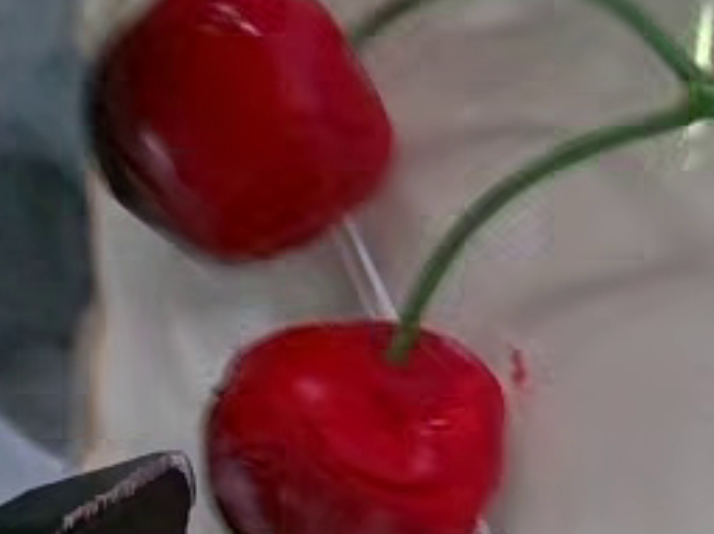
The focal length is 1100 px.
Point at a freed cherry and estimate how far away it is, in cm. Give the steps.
Position in the image: (245, 135)
Edges: (150, 4), (318, 234)
Apparent size = √((318 − 150)² + (234 − 4)²) = 285 px
Real size ≈ 2.9 cm
Depth = focal length × real size ÷ apparent size = 1100 × 2.9 ÷ 285 = 11.2 cm
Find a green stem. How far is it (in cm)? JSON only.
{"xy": [704, 99], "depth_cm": 11.9}
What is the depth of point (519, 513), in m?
0.126
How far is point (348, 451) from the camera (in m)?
0.107
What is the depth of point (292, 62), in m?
0.108
